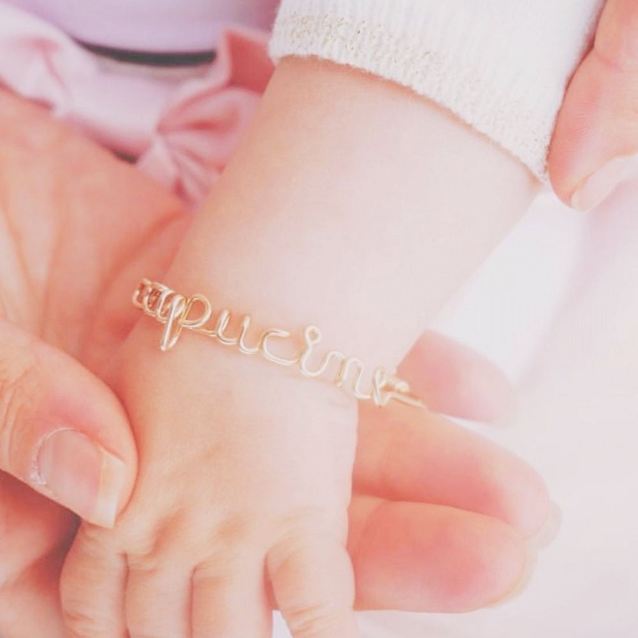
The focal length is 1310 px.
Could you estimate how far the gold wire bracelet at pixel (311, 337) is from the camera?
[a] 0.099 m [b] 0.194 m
b
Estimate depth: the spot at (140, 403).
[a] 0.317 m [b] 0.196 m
b
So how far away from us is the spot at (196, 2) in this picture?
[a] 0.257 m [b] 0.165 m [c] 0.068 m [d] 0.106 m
a
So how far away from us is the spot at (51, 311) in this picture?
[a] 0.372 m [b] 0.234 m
b
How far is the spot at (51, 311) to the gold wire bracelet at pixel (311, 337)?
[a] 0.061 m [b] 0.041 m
a
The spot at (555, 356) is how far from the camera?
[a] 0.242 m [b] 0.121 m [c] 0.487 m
a
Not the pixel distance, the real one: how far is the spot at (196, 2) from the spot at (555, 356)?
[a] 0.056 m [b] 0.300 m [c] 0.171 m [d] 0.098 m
d
